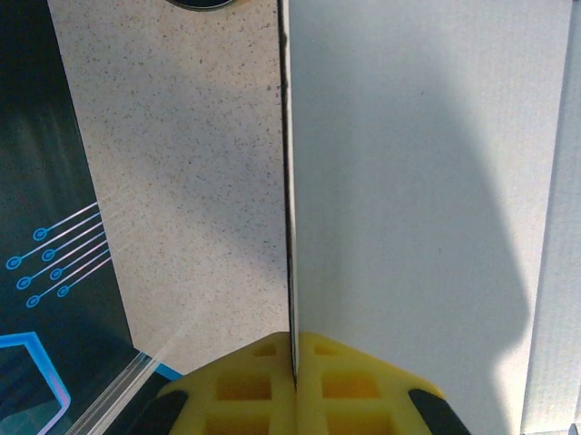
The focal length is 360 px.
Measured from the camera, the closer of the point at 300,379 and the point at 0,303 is the point at 300,379.
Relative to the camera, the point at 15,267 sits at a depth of 43cm.
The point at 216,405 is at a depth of 6cm.
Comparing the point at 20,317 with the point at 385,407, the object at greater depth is the point at 20,317.
